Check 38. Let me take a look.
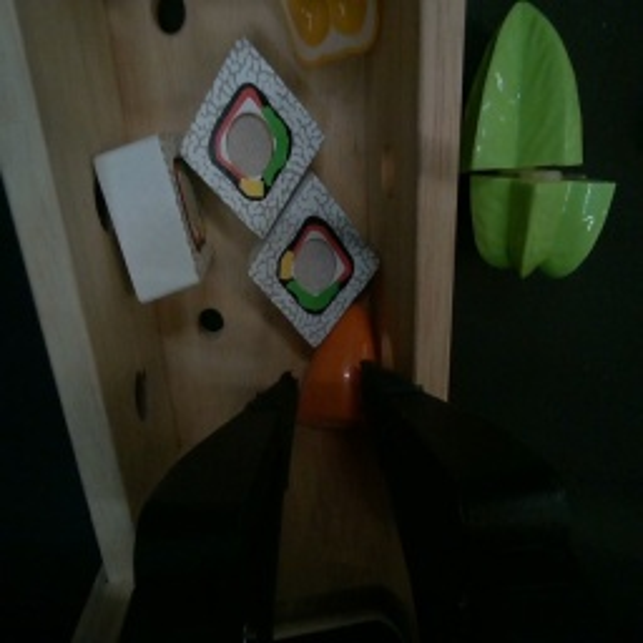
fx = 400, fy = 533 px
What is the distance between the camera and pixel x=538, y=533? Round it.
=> About 3 in
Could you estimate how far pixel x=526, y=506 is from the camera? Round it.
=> About 3 in
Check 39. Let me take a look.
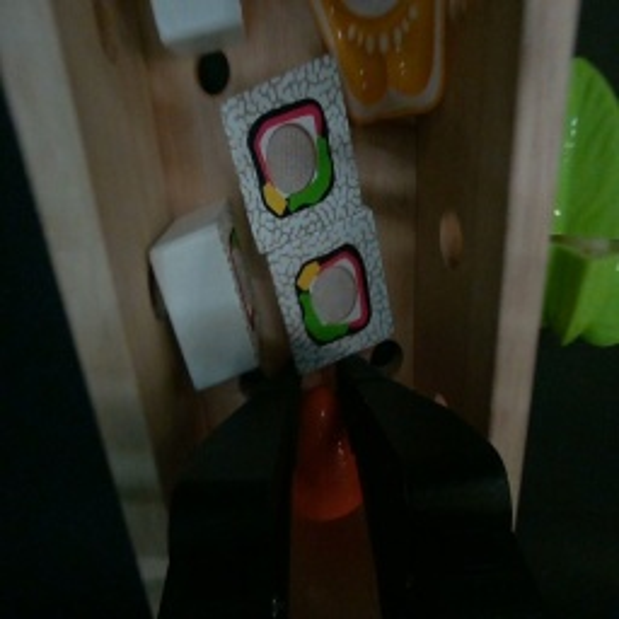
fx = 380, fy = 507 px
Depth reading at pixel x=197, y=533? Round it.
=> About 3 in
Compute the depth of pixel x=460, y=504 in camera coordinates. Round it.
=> About 3 in
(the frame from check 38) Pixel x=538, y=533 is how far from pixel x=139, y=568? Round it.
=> About 3 in
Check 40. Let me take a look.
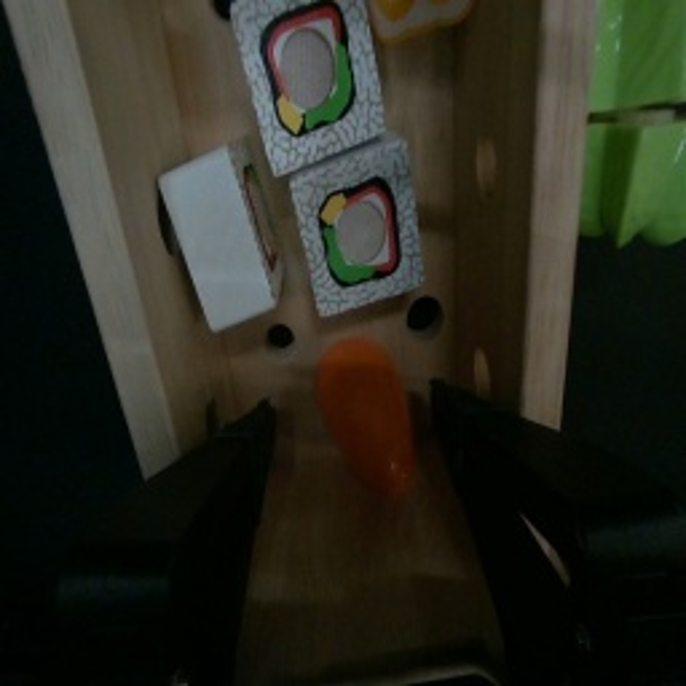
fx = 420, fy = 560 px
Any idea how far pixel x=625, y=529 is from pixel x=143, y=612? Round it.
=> About 3 in
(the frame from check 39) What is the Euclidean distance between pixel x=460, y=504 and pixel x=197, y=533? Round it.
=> About 2 in
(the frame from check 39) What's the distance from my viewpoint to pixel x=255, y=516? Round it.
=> About 3 in
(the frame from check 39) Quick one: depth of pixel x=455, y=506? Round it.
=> About 3 in
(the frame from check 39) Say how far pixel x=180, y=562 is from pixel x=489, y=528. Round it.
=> About 2 in
